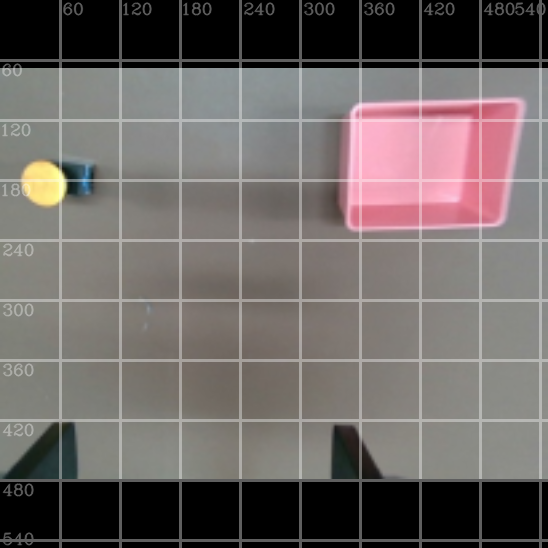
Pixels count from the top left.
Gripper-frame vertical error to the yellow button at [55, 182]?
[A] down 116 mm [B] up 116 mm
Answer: [B] up 116 mm
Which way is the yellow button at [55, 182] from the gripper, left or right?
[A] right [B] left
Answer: [B] left
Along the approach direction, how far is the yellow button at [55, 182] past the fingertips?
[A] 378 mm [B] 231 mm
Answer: [B] 231 mm
